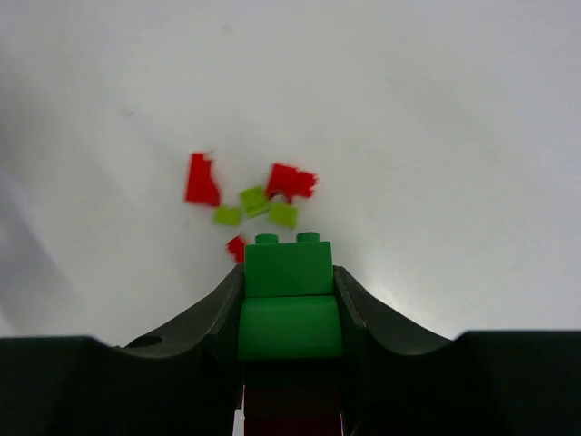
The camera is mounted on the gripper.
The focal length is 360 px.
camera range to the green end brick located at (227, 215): 0.225 meters
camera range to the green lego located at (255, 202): 0.220 meters
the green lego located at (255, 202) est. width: 0.015 meters
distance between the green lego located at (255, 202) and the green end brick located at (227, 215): 0.021 meters
